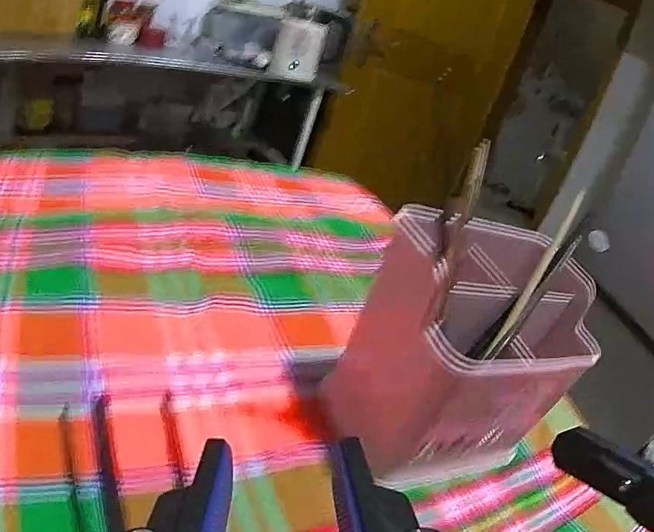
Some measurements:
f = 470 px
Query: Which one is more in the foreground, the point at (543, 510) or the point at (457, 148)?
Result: The point at (543, 510).
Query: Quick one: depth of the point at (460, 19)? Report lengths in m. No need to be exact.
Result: 1.6 m.
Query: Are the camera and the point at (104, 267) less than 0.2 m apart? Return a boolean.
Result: False
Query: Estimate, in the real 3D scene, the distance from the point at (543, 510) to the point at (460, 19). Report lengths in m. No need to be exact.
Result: 1.8 m.
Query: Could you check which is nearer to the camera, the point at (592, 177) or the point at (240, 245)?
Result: The point at (240, 245).
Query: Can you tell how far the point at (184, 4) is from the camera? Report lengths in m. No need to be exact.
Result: 1.4 m.
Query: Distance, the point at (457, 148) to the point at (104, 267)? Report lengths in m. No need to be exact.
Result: 1.9 m.
